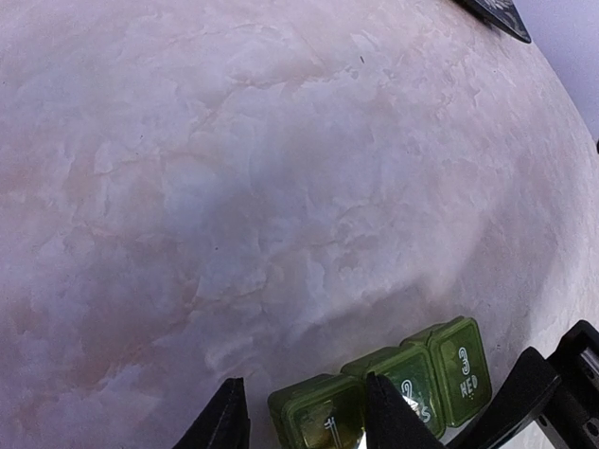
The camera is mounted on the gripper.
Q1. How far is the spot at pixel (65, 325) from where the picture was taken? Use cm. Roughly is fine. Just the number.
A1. 9

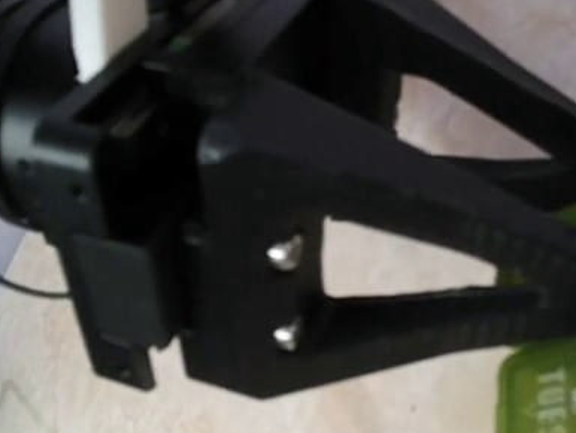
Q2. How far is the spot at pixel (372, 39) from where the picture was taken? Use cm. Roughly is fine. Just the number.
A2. 17

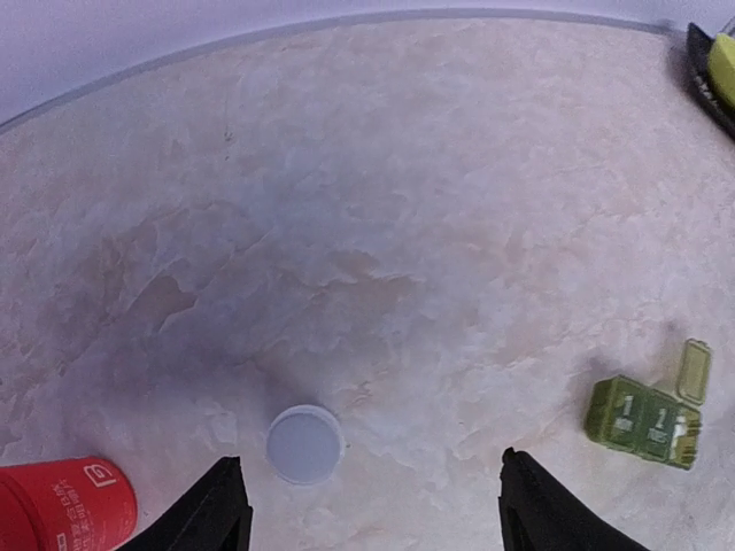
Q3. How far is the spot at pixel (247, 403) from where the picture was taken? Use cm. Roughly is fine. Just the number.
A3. 20

